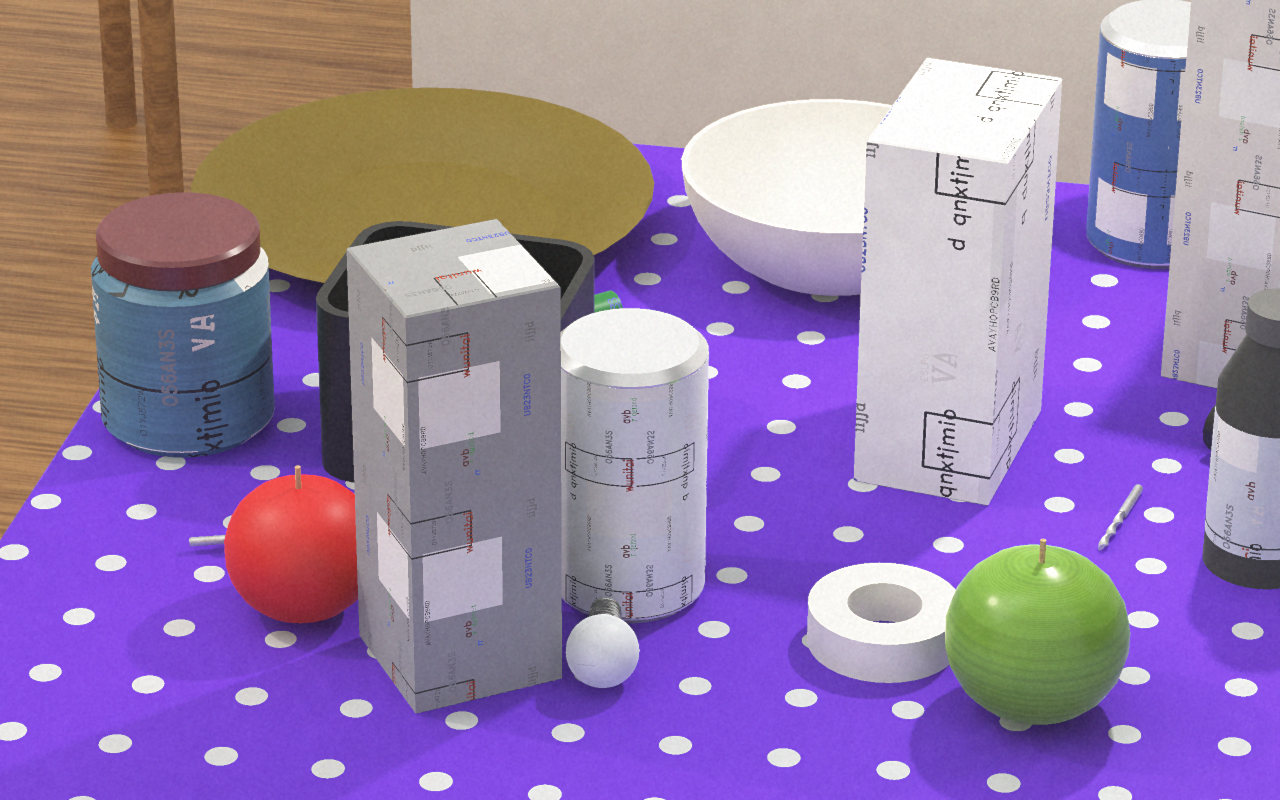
- Work out whether the point at (556, 430) or the can @ (1137, 131) is the more distant one.
- It's the can @ (1137, 131).
- Work out whether the point at (505, 718) or the point at (841, 334) is the more distant one.
- It's the point at (841, 334).
- Work out whether the bulb @ (602, 646) or the plate @ (426, 171) is the more distant one.
- It's the plate.
